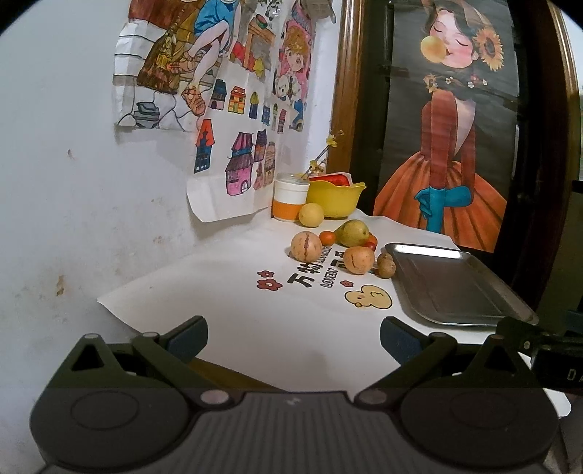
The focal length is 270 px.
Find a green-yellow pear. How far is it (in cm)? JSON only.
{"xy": [352, 232], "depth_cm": 49.0}
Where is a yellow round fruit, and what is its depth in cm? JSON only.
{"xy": [310, 214], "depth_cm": 60.2}
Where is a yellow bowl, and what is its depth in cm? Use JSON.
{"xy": [335, 199], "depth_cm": 67.4}
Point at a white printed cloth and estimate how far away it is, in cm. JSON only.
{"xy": [255, 314], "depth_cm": 26.4}
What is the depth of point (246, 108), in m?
0.412
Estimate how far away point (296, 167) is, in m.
0.786
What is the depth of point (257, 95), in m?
0.433
